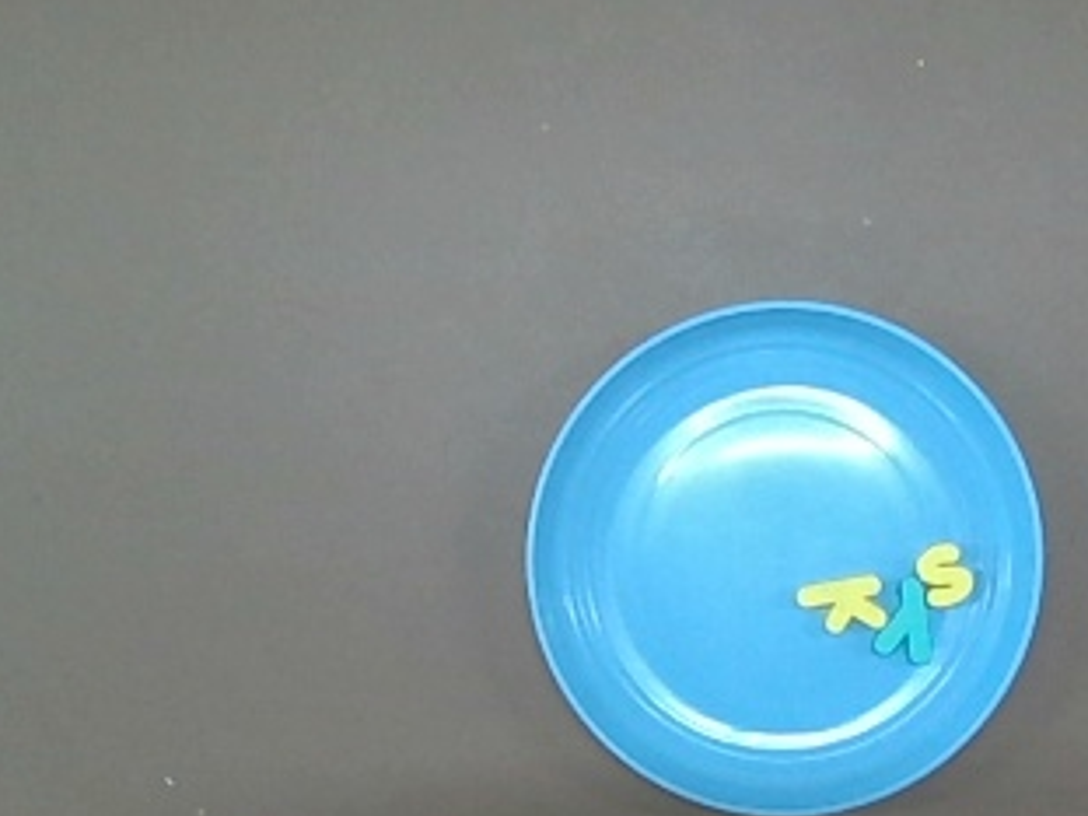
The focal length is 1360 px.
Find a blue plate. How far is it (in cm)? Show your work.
Location: (704, 670)
Opposite edges: (526, 560), (1044, 560)
Span in pixels = 1044 - 526 = 518 px
Real span: about 19.9 cm
Depth = focal length * real span / span in pixels = 1360 * 19.9 / 518 = 52.2 cm
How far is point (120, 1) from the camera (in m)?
0.531
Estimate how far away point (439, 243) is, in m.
0.537
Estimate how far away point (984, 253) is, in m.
0.538
